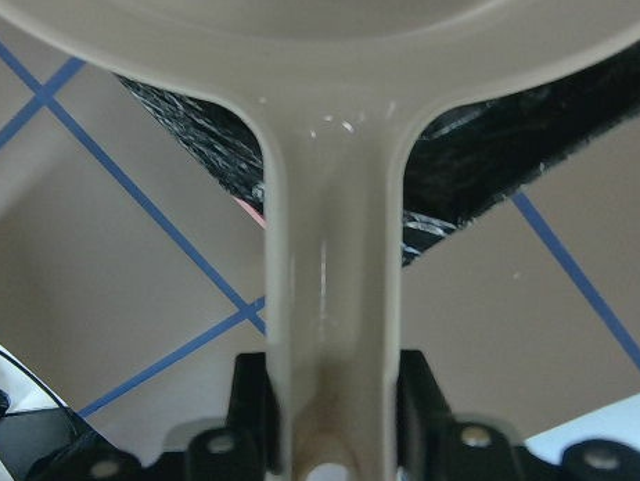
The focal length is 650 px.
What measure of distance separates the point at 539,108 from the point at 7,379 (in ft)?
2.18

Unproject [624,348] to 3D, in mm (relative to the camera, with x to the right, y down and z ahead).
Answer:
(239, 85, 524)

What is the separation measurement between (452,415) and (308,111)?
73 millimetres

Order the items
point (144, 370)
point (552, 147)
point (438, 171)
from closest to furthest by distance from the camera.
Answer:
point (552, 147)
point (438, 171)
point (144, 370)

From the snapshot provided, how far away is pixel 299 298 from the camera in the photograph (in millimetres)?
148

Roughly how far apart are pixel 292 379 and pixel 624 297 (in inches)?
16.82

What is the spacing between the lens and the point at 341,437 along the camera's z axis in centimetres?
15.1

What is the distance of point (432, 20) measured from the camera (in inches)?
7.99

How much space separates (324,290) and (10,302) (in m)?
0.53

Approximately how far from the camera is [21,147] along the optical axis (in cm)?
50.8

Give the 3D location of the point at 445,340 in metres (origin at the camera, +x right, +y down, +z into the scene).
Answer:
(0.103, 0.082, 0.543)

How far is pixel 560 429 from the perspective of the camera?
22.58 inches

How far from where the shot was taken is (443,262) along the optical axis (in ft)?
1.67

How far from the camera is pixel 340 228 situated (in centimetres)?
14.9

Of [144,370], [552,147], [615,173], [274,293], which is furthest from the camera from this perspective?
[144,370]

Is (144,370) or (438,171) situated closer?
(438,171)

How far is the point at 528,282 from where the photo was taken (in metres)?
0.51

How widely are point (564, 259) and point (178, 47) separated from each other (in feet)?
1.32

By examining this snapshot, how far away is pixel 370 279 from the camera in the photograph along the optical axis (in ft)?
0.48

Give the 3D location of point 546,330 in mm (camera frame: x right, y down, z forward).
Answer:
(179, 71, 526)

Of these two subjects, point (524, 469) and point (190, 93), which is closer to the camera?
point (524, 469)

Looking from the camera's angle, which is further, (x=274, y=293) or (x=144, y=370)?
(x=144, y=370)

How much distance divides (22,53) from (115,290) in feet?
0.69
